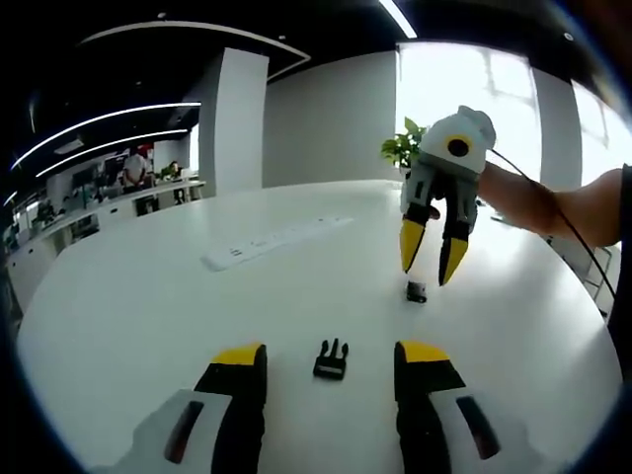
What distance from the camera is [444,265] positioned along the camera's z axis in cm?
17.9

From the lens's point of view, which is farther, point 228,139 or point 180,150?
point 180,150

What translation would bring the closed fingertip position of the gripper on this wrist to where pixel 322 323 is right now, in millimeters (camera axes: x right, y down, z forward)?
(0, 10, 37)

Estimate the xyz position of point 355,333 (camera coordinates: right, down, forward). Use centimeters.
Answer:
(2.4, 6.5, 15.2)

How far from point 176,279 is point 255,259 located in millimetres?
107

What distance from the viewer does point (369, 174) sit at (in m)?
2.39

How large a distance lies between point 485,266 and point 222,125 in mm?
2579

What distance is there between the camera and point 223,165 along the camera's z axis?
6.841 ft

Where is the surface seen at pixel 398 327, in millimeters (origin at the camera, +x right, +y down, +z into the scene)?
(60, 65, 156)

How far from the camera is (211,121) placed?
1827 mm

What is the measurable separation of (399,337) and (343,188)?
2.765 ft

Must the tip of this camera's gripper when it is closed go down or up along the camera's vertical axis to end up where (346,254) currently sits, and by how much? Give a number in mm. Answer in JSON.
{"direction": "up", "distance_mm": 43}

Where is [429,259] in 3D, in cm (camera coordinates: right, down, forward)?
(15.0, 1.5, 27.7)

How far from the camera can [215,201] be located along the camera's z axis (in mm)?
622

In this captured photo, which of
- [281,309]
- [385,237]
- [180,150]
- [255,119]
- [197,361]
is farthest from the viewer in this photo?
[180,150]

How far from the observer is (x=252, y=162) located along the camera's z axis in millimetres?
2364

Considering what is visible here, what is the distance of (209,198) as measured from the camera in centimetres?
66.8

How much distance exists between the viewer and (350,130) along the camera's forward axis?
2323mm

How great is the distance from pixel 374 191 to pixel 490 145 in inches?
29.99

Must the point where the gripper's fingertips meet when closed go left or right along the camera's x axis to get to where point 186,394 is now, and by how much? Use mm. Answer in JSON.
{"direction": "left", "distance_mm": 50}

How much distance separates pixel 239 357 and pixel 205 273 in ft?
0.55

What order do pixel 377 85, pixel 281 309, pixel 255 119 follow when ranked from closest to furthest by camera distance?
pixel 281 309, pixel 377 85, pixel 255 119

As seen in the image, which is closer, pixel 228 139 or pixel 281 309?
pixel 281 309

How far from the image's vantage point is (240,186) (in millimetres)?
2363

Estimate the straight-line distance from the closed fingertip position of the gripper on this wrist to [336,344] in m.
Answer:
0.02

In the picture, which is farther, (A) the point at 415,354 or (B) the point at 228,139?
(B) the point at 228,139

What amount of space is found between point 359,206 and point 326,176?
7.724 ft
